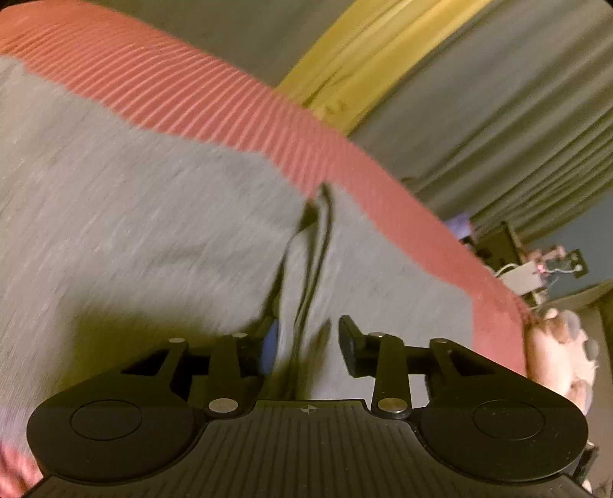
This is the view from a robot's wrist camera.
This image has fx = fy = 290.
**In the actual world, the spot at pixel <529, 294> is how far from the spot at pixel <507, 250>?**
12.3 inches.

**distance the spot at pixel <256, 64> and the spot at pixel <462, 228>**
47.8 inches.

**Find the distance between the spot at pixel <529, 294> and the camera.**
45.4 inches.

